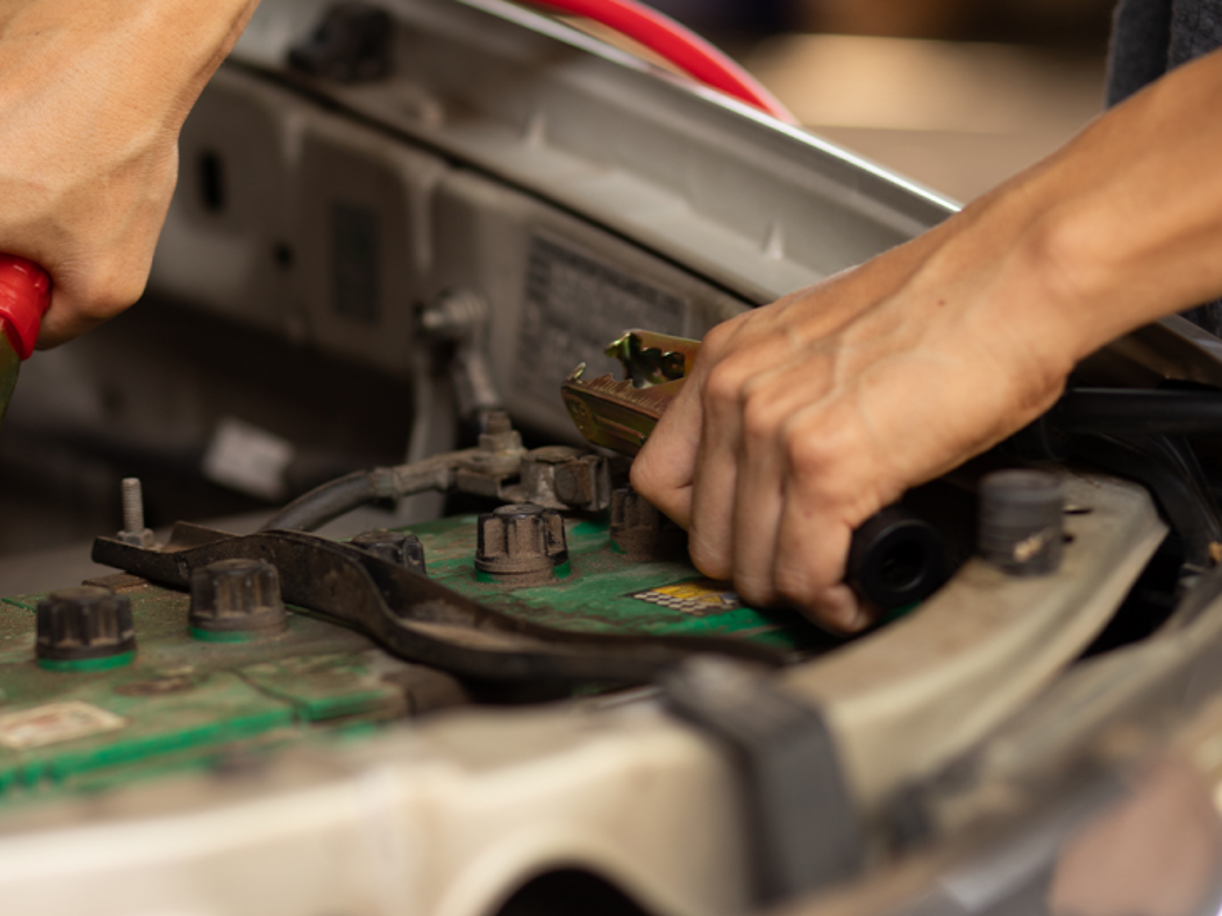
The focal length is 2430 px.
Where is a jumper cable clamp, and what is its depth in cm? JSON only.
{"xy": [649, 393], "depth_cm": 66.3}
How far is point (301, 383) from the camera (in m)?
0.981
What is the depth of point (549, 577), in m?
0.649
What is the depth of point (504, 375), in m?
0.833
